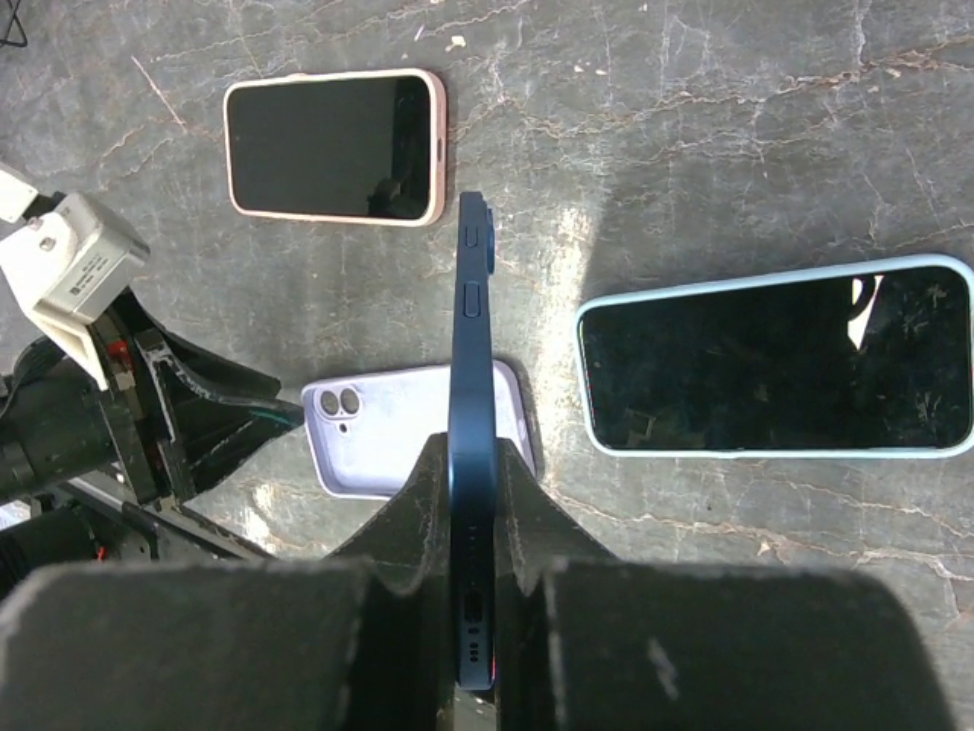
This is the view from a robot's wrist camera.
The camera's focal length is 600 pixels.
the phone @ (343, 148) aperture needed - 7.6 cm
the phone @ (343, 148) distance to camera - 31.8 cm
